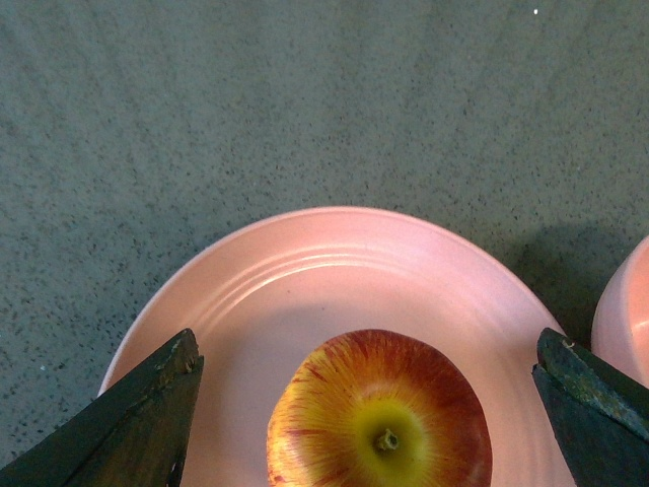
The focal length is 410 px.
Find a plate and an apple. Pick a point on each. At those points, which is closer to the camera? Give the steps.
Plate: at (304, 275), depth ≈ 20.5 cm
Apple: at (380, 415), depth ≈ 11.8 cm
Comparison: 11.8 < 20.5
Closer: apple
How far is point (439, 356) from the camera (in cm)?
13.1
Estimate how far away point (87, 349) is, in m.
0.188
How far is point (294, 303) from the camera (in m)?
0.200
